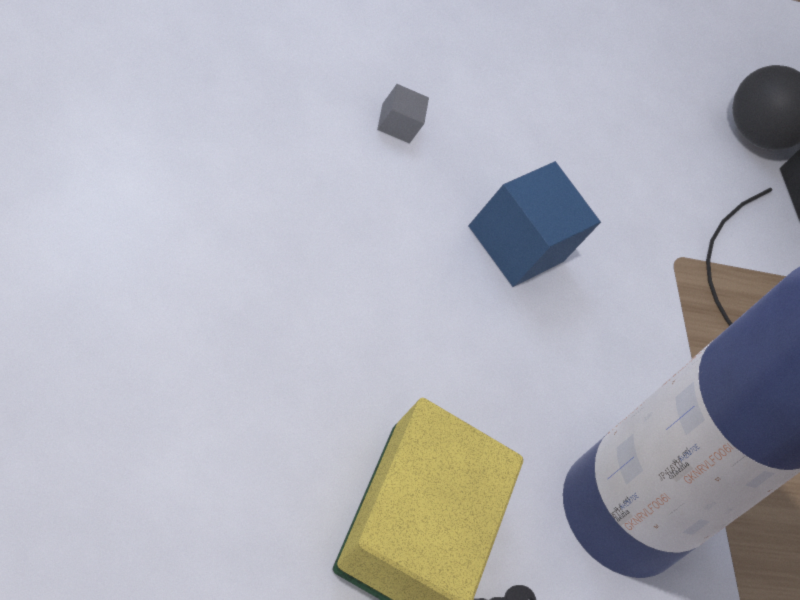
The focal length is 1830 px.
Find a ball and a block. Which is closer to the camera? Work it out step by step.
Ball: at (769, 107), depth ≈ 134.4 cm
Block: at (534, 223), depth ≈ 117.5 cm
Depths: 117.5 < 134.4
Answer: block
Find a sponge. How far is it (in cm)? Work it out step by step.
Location: (429, 510)
Edges: (368, 484), (495, 538)
Size in pixels = √((495 − 368)² + (538 − 484)²) = 138 px
Physical size ≈ 8.0 cm
Distance = focal length × physical size / size in pixels = 1830 × 8.0 / 138 = 106.1 cm
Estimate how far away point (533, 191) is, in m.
1.19
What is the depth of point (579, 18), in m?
1.38
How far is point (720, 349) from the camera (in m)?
1.01
